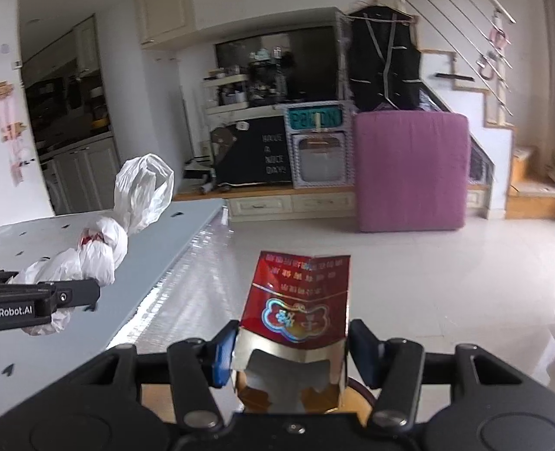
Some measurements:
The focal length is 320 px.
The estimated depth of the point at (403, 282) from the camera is 1.53 metres.
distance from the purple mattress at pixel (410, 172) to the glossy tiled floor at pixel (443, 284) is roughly 0.71 metres
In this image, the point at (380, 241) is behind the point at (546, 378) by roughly 1.10 metres.
